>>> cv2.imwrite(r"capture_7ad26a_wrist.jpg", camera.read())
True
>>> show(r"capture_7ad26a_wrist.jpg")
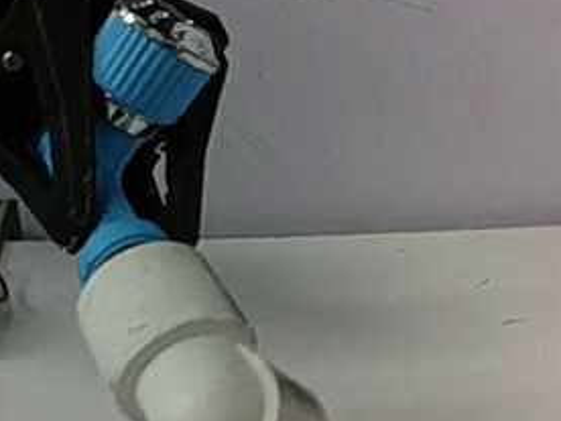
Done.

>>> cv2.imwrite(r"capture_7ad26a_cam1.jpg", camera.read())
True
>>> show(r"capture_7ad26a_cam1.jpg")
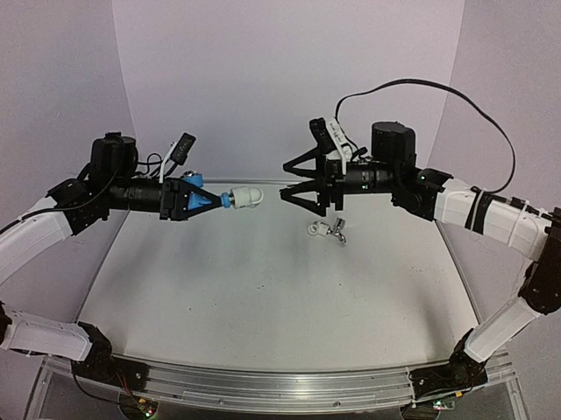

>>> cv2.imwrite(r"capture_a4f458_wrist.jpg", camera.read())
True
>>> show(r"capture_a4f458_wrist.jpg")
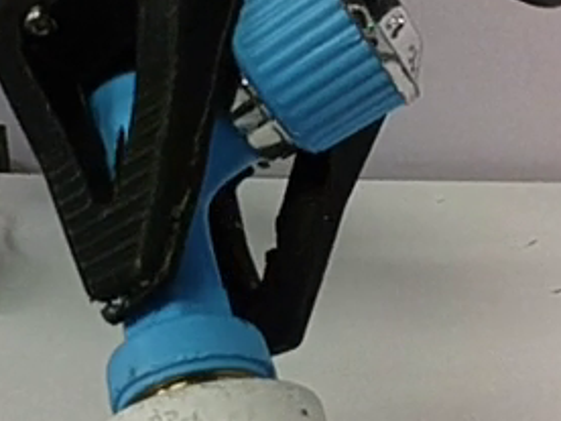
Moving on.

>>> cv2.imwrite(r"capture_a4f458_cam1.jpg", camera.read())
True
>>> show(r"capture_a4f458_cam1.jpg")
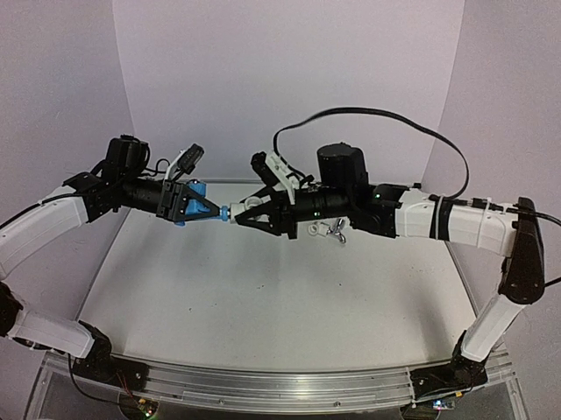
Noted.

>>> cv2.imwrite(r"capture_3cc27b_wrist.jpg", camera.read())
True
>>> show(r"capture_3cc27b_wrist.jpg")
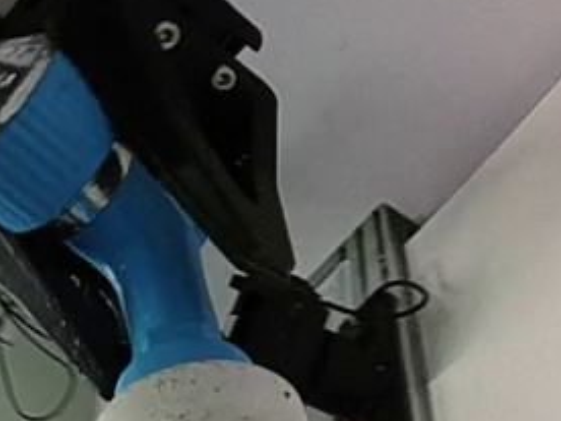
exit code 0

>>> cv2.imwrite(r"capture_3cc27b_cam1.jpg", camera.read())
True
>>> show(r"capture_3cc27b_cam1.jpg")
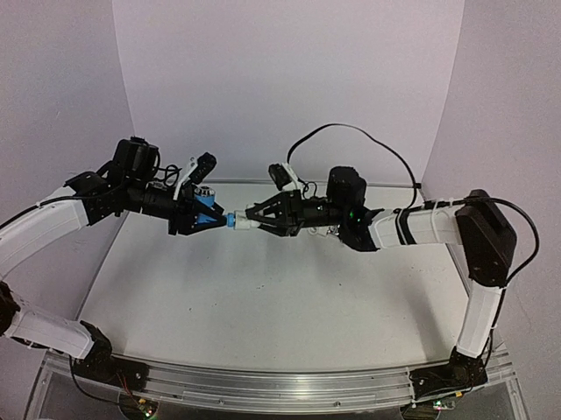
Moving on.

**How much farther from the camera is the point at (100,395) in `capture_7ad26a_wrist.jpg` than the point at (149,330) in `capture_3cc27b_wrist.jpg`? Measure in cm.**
43.8

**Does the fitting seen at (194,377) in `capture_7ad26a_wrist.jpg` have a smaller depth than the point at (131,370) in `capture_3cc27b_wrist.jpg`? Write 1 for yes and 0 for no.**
0

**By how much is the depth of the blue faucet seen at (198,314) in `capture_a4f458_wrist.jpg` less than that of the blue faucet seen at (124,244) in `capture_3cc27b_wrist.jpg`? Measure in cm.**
3.0

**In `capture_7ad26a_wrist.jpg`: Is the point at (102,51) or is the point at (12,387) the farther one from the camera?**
point at (12,387)

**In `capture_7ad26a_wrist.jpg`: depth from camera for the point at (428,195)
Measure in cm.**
78.6

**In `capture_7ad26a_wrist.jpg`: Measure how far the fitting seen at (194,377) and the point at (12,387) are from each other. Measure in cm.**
48.2

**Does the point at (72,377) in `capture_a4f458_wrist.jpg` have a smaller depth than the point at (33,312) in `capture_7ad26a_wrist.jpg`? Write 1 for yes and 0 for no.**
1

